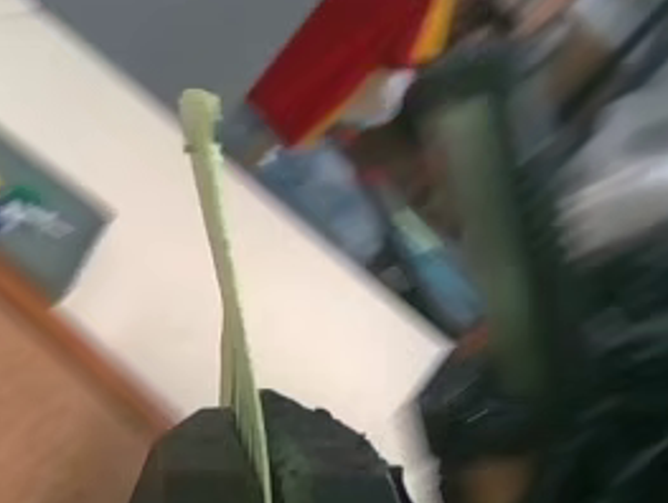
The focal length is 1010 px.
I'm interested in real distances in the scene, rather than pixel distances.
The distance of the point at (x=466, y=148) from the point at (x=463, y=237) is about 0.012 meters.
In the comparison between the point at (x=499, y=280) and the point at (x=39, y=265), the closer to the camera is the point at (x=499, y=280).
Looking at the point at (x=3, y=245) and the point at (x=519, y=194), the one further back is the point at (x=3, y=245).
